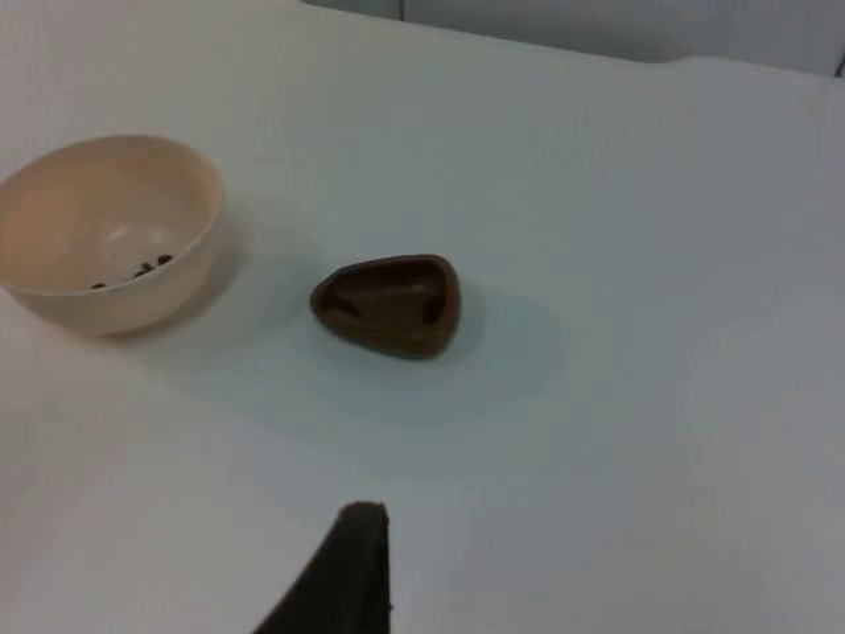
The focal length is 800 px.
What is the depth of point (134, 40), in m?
0.75
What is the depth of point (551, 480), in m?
0.44
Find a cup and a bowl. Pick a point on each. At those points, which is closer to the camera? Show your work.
Cup: pixel (396, 336), depth ≈ 48.2 cm
Bowl: pixel (81, 217), depth ≈ 54.6 cm
Comparison: 48.2 < 54.6
Closer to the camera: cup
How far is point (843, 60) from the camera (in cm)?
67.5
